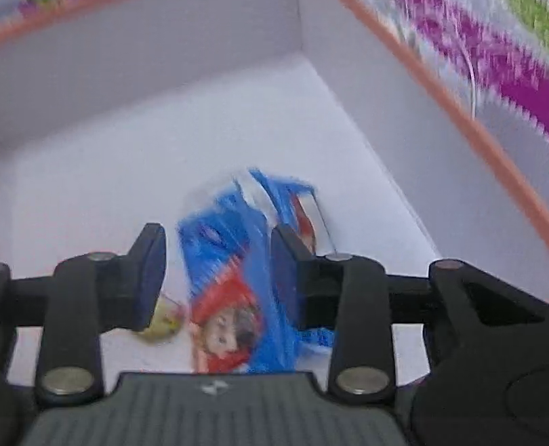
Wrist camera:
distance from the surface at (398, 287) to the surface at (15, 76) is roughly 379 mm
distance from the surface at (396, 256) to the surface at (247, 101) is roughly 189 mm
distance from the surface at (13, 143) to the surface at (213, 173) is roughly 193 mm
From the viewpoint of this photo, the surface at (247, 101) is 419 mm away.
